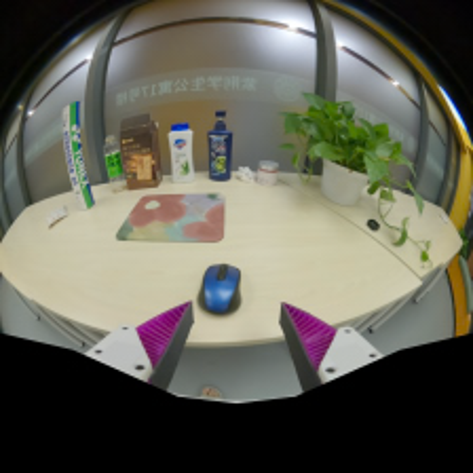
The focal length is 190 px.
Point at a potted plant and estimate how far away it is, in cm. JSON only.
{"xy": [357, 153], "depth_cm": 38.4}
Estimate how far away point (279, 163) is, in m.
0.78
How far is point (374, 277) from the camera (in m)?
0.30
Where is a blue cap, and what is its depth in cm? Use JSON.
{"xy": [178, 127], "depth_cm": 47.2}
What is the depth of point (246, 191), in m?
0.56
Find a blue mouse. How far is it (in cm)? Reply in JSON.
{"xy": [218, 292], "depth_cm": 24.1}
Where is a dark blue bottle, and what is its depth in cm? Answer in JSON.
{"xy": [220, 138], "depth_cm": 50.7}
